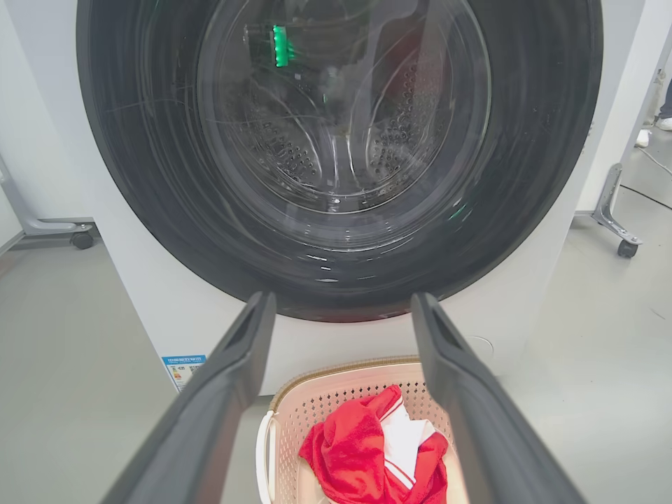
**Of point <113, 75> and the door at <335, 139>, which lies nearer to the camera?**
Point <113, 75>, I think.

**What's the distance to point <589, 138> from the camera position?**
Its depth is about 0.309 metres.

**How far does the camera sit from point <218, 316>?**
Approximately 0.449 metres.

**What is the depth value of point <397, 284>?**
Estimated at 0.369 metres.

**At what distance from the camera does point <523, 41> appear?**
0.255 metres or so.

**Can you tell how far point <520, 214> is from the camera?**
It's roughly 0.323 metres from the lens.

